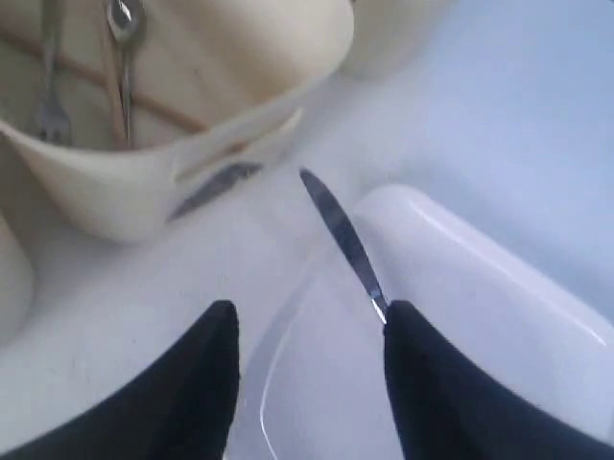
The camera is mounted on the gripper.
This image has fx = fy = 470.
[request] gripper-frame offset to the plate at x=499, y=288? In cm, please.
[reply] Right by 14.3 cm, down by 10.9 cm, forward by 21.0 cm.
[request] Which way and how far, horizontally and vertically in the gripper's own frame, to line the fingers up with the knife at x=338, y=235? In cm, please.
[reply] Right by 2.2 cm, down by 6.7 cm.
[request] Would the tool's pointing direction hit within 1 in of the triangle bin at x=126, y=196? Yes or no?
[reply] No.
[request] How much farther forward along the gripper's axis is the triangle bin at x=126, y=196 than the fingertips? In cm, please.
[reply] 10.2 cm.
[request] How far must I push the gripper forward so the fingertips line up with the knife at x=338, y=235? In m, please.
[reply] 0.214 m.
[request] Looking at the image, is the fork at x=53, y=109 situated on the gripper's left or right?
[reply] Left.
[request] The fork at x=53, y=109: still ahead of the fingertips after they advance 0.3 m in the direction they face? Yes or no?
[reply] No.
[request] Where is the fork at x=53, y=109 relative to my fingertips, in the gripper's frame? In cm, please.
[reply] Left by 17.6 cm, up by 2.0 cm, forward by 23.2 cm.
